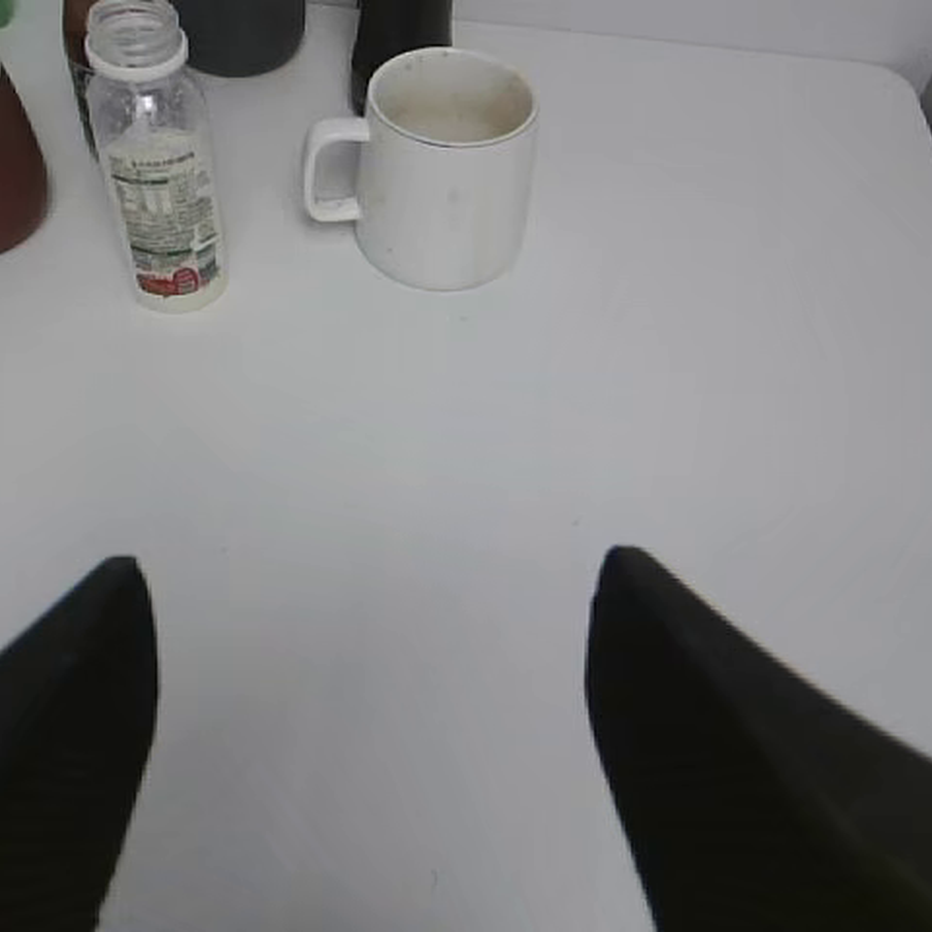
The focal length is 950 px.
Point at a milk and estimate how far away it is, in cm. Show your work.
Position in the image: (156, 158)
Opposite edges: (98, 162), (208, 145)
Apparent size = sqrt((208 - 98)^2 + (162 - 145)^2) = 111 px
Actual size: about 4.6 cm
Depth = focal length * actual size / apparent size = 950 * 4.6 / 111 = 39.4 cm
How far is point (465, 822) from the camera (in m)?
0.329
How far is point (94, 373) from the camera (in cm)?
43.9
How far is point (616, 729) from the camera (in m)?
0.110
